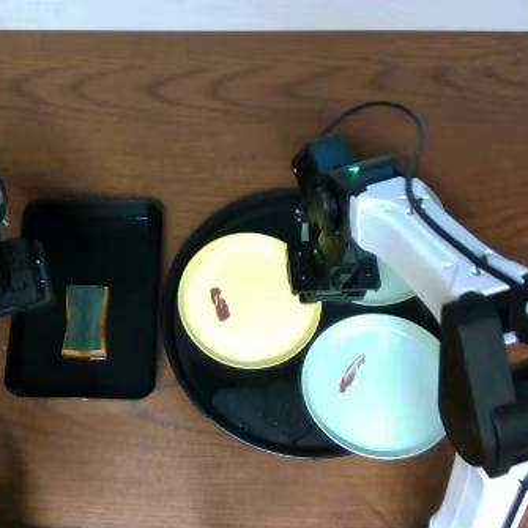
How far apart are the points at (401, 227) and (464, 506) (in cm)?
24.2
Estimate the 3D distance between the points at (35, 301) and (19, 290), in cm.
1.9
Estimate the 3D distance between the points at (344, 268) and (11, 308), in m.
0.356
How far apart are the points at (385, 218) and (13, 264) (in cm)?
34.5
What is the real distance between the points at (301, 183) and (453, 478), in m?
0.336
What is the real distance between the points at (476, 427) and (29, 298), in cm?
40.3
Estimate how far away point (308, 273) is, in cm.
82.9
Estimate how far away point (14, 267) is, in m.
0.693
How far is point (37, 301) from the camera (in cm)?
69.2
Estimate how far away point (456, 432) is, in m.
0.531
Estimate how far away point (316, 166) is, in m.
0.752
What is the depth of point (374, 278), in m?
0.826
